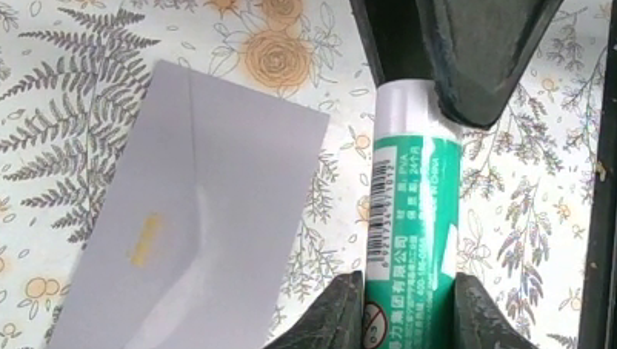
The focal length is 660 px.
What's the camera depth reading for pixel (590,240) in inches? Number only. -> 17.2
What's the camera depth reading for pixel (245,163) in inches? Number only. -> 16.5
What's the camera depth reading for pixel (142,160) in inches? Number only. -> 16.2
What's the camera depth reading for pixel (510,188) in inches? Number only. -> 17.2
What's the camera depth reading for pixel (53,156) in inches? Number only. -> 16.0
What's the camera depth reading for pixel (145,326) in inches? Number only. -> 15.0
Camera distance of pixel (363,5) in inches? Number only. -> 6.0
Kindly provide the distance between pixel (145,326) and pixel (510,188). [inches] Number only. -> 9.6
